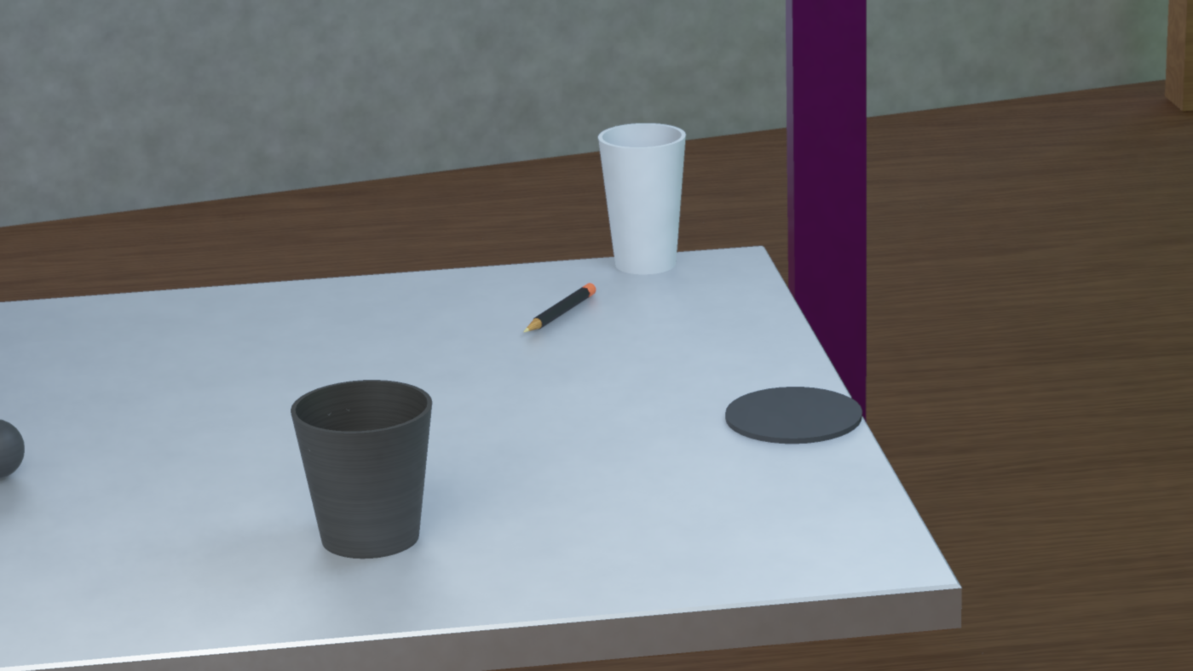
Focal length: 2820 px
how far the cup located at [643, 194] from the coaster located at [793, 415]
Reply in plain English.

Best guess: 0.32 metres.

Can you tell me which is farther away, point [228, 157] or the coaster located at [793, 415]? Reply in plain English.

Point [228, 157] is farther.

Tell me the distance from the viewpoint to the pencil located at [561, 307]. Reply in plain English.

About 2.09 metres.

